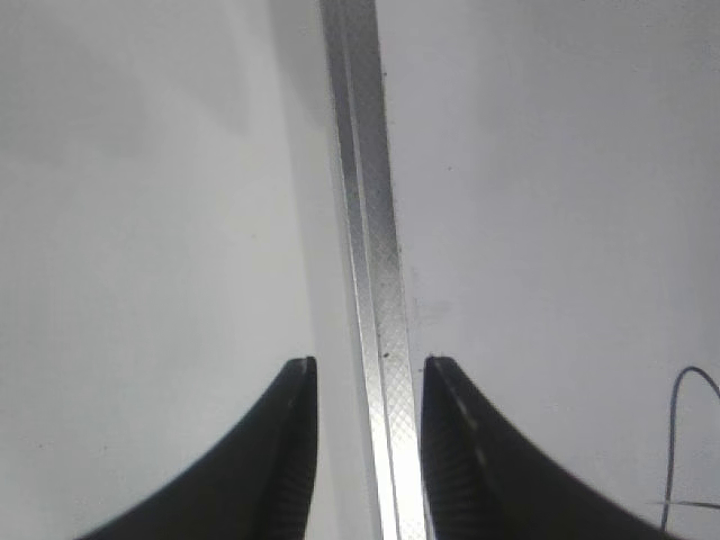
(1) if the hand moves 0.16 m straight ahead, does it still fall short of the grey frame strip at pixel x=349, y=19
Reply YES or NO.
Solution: NO.
